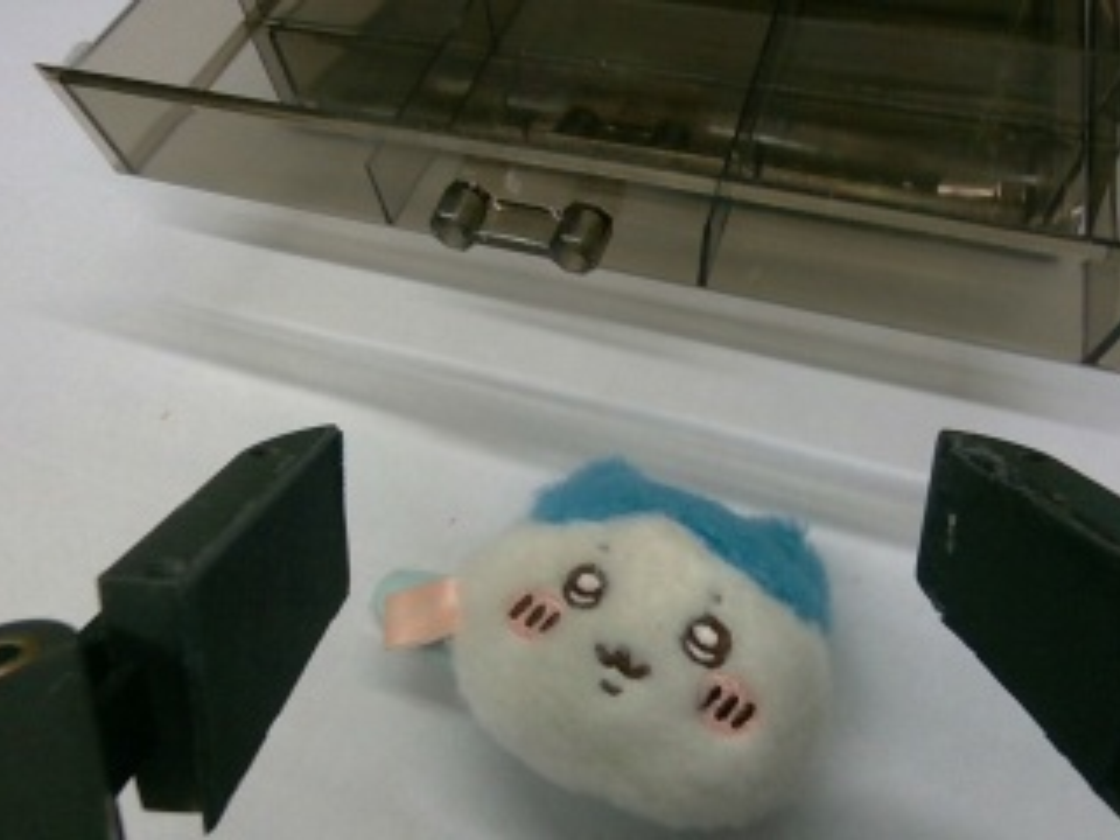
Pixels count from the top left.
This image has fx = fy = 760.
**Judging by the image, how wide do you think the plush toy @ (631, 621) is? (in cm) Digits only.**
6.3

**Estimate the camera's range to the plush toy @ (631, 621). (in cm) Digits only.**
11.7

